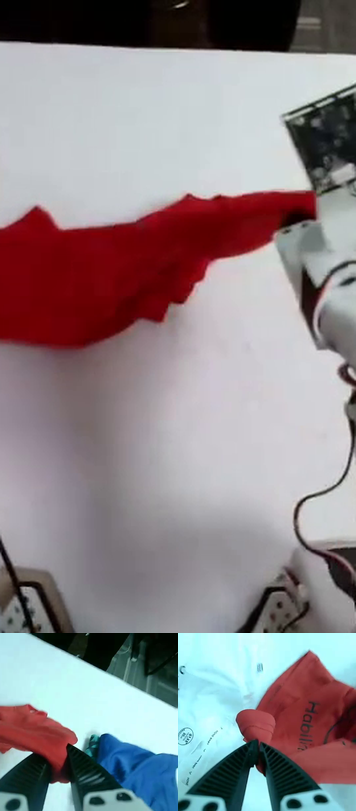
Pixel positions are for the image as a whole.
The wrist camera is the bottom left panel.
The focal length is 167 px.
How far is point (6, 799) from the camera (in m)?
0.07
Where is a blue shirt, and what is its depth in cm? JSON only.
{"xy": [133, 766], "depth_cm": 28.3}
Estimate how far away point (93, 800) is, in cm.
7.5
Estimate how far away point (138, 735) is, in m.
0.37
